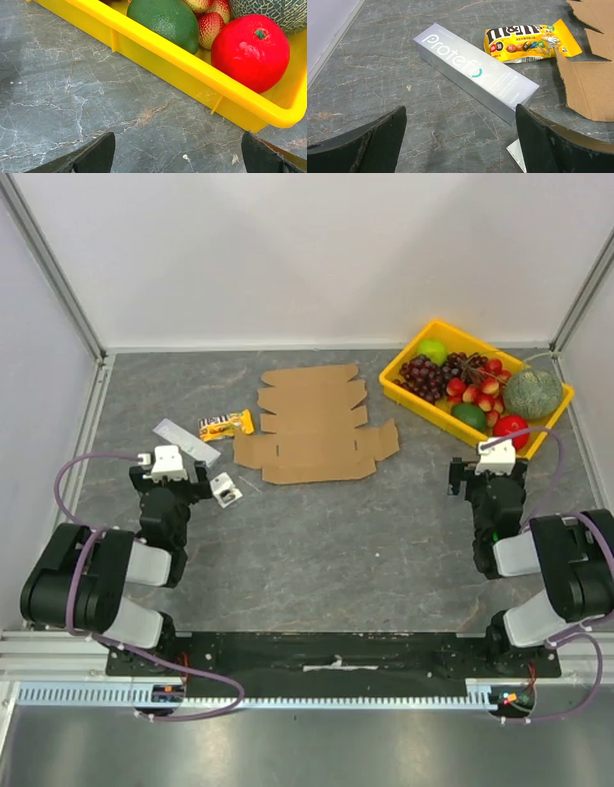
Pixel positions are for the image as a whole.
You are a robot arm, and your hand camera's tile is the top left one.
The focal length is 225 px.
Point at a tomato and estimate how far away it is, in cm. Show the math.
Pixel: (252, 52)
Opposite edges: (221, 30), (286, 70)
Size in the image = sqrt((286 - 221)**2 + (70 - 30)**2) = 76 px
Actual size ~ 7.2 cm
Depth = focal length * actual size / size in the image = 225 * 7.2 / 76 = 21.3 cm
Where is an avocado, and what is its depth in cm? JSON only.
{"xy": [163, 19], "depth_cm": 20.7}
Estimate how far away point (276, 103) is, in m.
0.220
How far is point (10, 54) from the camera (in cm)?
23.3
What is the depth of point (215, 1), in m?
0.265
